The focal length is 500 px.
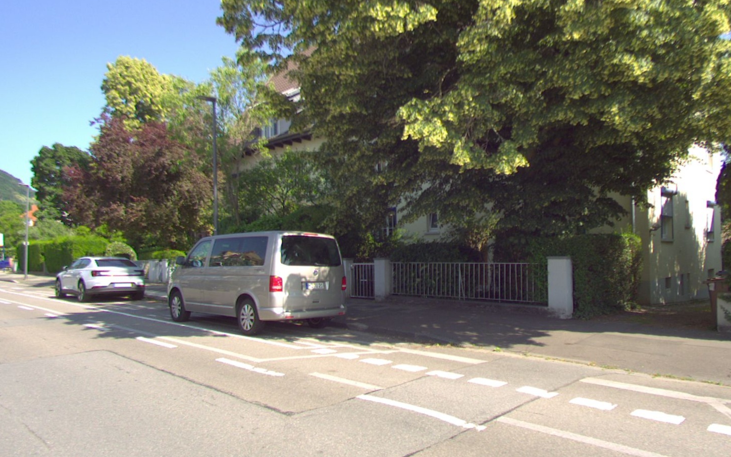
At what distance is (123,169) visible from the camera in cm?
2519

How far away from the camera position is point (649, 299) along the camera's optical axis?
47.2ft

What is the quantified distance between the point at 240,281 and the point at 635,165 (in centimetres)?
858

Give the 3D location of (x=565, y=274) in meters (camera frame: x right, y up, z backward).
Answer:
(4.18, -0.93, -10.20)

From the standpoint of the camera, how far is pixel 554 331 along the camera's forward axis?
919 cm

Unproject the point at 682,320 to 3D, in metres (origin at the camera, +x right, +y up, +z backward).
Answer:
(6.52, -1.84, -9.85)

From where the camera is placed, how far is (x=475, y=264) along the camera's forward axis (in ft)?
39.4

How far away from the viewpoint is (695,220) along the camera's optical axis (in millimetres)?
18505

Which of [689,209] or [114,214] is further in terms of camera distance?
[114,214]

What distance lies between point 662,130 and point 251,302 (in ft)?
24.8

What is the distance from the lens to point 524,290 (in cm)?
1331

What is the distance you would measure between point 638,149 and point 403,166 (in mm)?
5435

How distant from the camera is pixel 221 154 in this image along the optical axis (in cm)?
1901

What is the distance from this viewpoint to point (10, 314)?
1474cm

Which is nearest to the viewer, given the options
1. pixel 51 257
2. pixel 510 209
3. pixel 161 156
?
pixel 510 209

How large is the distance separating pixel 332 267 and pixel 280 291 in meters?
1.24

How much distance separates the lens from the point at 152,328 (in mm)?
10989

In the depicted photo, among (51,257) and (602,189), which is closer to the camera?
(602,189)

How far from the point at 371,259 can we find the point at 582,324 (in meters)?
8.60

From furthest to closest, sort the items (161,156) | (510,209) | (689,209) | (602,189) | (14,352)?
1. (161,156)
2. (689,209)
3. (602,189)
4. (510,209)
5. (14,352)

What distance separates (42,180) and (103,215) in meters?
34.6

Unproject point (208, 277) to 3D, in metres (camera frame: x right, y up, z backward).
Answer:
(-3.18, -0.99, -10.54)

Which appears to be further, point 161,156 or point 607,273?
point 161,156
